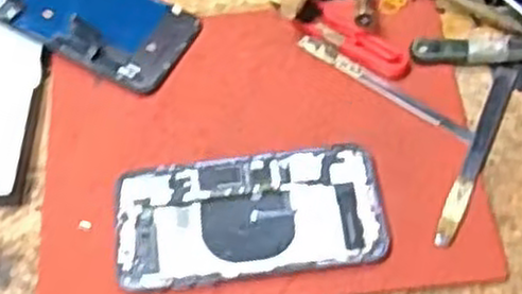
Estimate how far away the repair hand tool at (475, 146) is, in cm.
46.0
